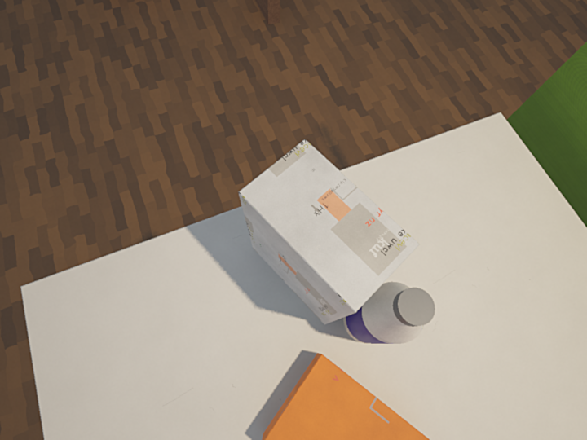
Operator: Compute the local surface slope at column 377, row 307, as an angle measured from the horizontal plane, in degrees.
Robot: 65 degrees.
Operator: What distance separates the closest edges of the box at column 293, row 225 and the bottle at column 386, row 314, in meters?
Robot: 0.003 m.
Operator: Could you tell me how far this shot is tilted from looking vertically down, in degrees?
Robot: 20 degrees.
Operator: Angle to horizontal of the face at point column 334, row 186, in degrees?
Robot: 0 degrees.
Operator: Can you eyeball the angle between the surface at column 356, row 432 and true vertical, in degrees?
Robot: 90 degrees.
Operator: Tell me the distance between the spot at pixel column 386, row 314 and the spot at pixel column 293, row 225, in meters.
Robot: 0.113 m.
